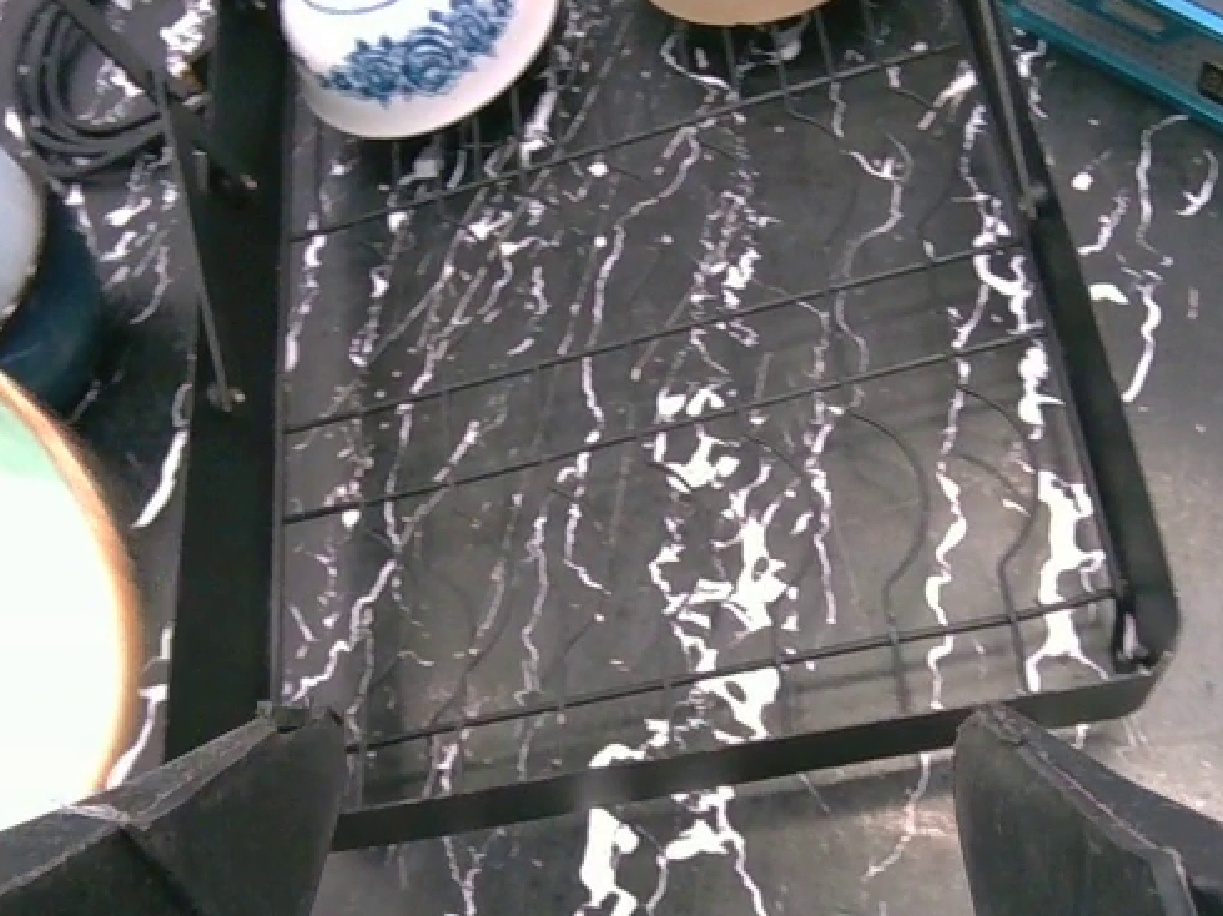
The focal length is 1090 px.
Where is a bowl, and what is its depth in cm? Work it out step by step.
Position in the image: (405, 53)
Opposite edges: (298, 64), (527, 64)
Span in the image = 527 − 298 = 229 px
Physical span ≈ 9.0 cm
Distance = focal length × physical span / span in the image = 1090 × 9.0 / 229 = 42.8 cm
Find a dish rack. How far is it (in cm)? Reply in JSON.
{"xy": [677, 512], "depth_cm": 38.2}
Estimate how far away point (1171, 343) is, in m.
0.358
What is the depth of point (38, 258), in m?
0.411
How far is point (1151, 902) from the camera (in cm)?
8.7
